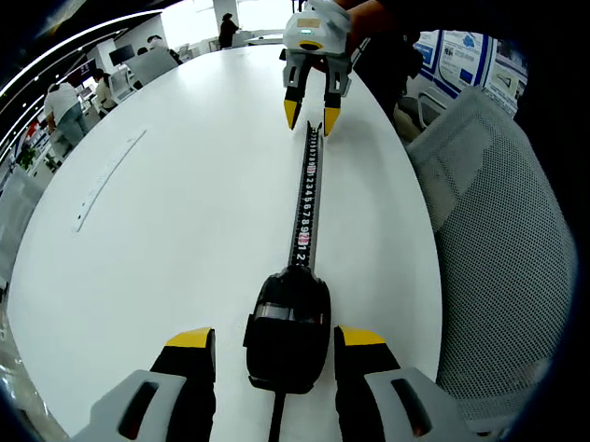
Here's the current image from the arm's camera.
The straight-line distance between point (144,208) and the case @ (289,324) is 27.1 centimetres.
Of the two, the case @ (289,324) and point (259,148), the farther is point (259,148).
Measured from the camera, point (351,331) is 8.6 centimetres away.
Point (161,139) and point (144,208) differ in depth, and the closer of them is point (144,208).
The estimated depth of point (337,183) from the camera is 25.4 centimetres.
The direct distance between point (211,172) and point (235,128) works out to 12.0 centimetres.
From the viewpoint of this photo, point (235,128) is 32.6 centimetres away.
